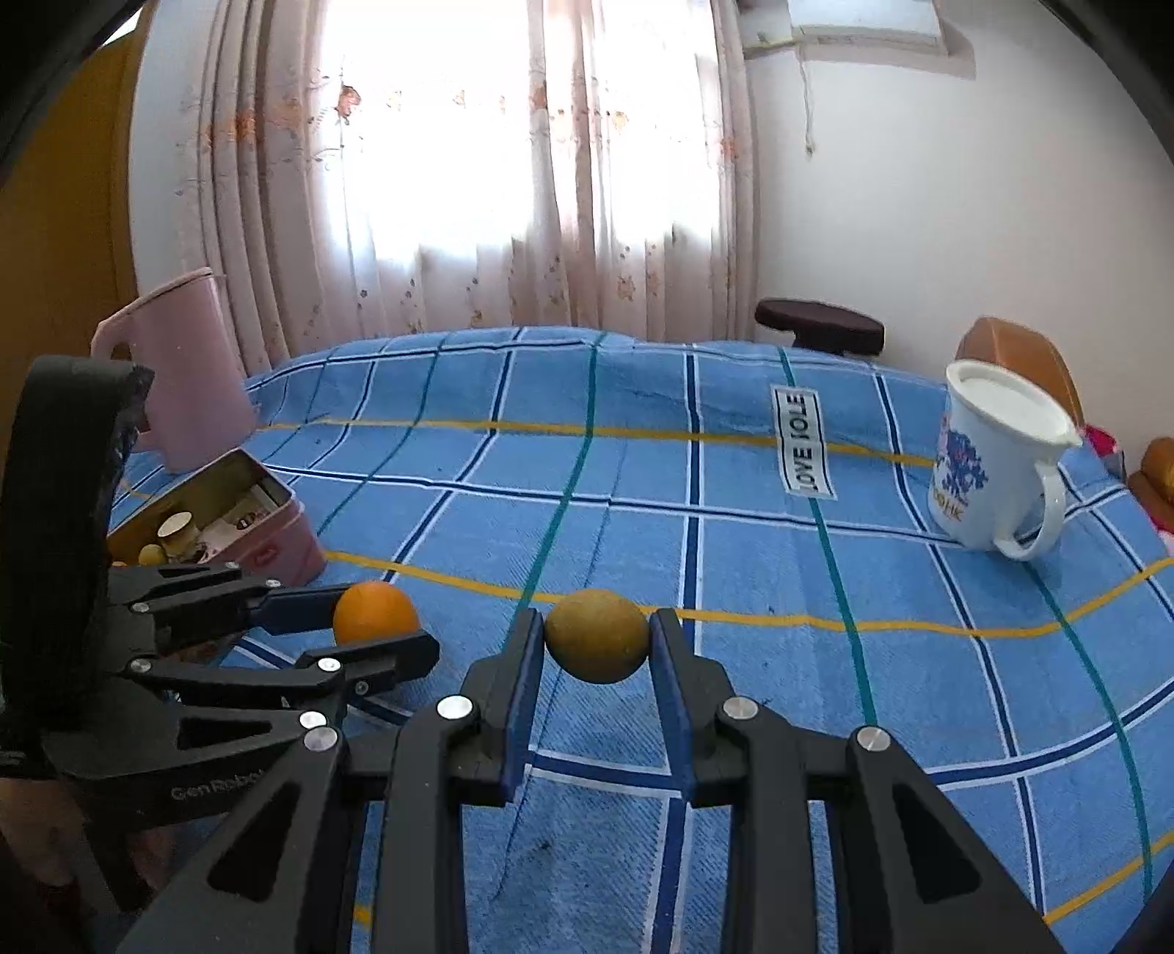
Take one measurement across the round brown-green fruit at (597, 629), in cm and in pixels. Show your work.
Real size ≈ 2.5 cm
Edge pixels: (597, 589), (597, 683)
Size in the image = 683 − 589 = 94 px
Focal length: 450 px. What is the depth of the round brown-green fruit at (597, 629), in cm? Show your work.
Depth = focal length × real size / size in the image = 450 × 2.5 / 94 = 12.0 cm
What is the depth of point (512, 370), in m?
0.360
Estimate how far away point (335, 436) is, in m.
0.371
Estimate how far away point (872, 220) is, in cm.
155.5
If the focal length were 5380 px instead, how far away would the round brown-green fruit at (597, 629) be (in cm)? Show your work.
Depth = focal length × real size / size in the image = 5380 × 2.5 / 94 = 143.1 cm
